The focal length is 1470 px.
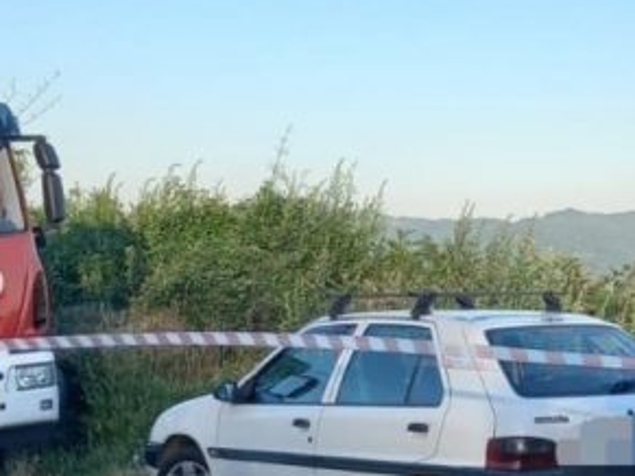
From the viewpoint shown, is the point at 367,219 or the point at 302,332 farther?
the point at 367,219

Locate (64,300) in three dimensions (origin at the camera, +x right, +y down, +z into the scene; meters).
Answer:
(-2.84, 0.70, 16.37)

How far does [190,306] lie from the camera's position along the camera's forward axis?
1524cm

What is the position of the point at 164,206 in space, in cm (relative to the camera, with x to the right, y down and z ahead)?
(-184, -38, 1769)

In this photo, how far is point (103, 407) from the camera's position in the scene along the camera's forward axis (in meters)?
13.1

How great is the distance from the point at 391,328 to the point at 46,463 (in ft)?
16.0

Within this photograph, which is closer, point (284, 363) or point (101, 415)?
point (284, 363)

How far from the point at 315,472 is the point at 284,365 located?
888 mm

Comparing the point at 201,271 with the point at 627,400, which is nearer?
the point at 627,400

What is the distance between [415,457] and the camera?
8103 mm

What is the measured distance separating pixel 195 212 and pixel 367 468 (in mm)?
9195

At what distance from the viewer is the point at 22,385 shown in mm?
11352

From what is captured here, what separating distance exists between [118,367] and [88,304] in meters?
2.75

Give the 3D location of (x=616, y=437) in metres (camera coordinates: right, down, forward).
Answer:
(1.58, 1.06, 7.84)

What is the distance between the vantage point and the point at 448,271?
15.5 m

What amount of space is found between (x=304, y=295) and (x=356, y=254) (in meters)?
1.41

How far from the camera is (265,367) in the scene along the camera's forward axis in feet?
31.2

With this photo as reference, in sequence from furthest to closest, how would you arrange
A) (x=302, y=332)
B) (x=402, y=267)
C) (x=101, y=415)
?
1. (x=402, y=267)
2. (x=101, y=415)
3. (x=302, y=332)

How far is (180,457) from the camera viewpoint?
32.5ft

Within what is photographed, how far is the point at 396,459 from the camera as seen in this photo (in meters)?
8.21

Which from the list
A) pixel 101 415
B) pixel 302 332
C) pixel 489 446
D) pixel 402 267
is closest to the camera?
pixel 489 446

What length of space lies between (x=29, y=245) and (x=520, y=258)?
5.61 metres

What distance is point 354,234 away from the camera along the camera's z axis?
1652cm
